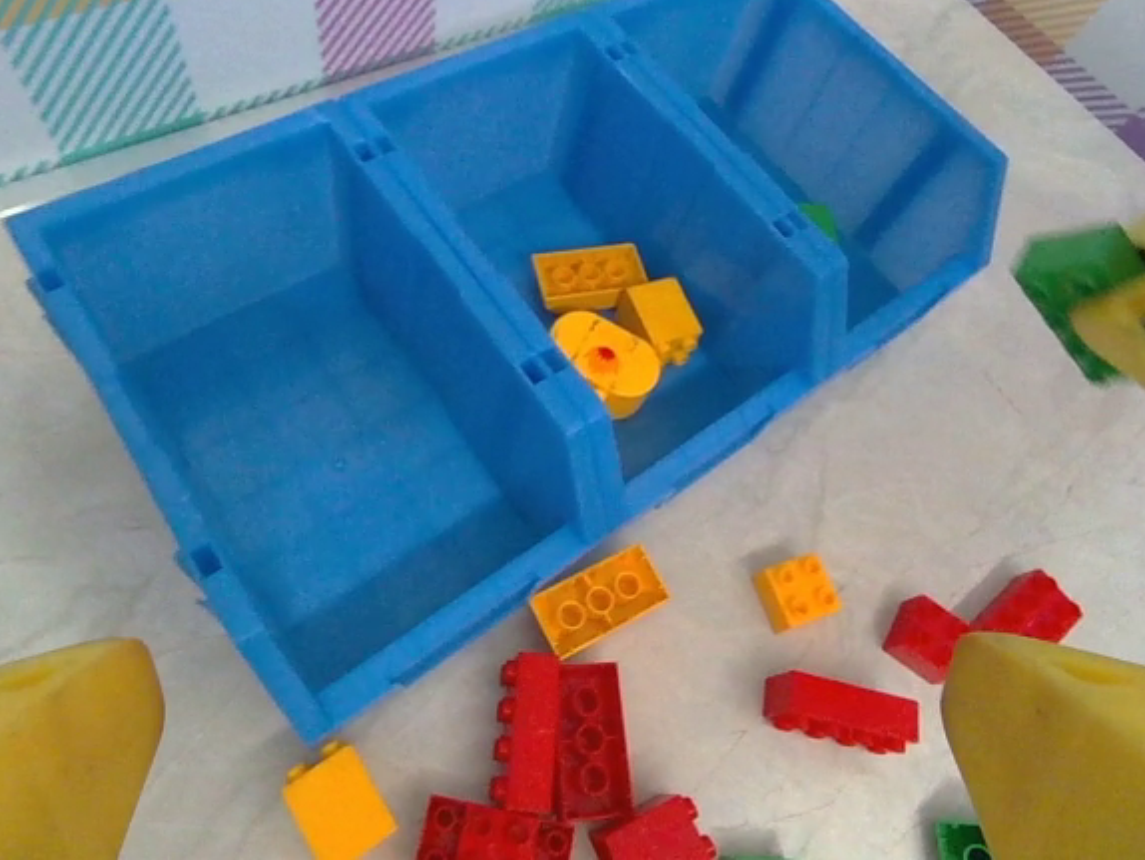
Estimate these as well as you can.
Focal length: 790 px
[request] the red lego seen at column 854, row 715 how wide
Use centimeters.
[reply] Around 2.6 centimeters.
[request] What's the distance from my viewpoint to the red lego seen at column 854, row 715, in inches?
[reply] Around 14.2 inches.
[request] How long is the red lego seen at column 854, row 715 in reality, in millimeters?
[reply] Around 70 millimeters.
